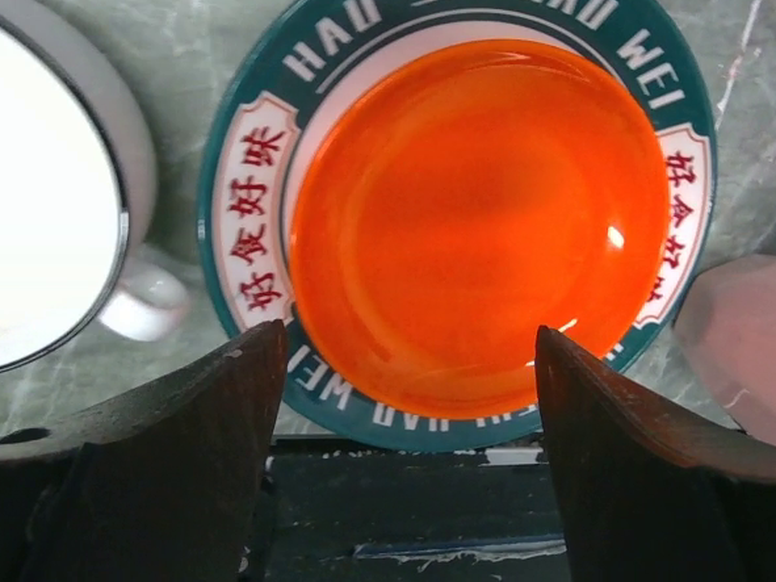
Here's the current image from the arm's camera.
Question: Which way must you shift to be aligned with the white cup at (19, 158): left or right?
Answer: Looks like left.

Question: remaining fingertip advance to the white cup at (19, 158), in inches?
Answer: 1.9 inches or so.

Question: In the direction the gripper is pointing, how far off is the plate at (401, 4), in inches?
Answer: 3.9 inches ahead.

